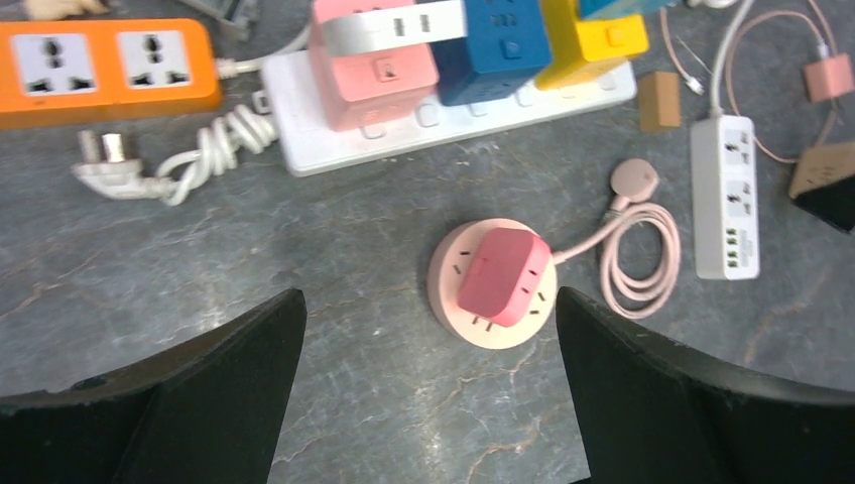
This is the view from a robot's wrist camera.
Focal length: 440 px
[request] In the camera image, which way does the gripper travel when it goes straight from the orange strip near (x=106, y=63) over to the socket near (x=454, y=306): left or right?
[1] left
[2] right
[reply] 2
[request] To push the orange strip near (x=106, y=63) toward the socket near (x=454, y=306), should I put my hand on the left or right side of the orange strip near (x=106, y=63), as seen from the camera?
[1] right
[2] left
[reply] 2
[request] Picture a shutter sliding up over the image from the bottom. Which gets covered first: the orange strip near (x=106, y=63) or the socket near (x=454, y=306)?
[1] the orange strip
[2] the socket
[reply] 2
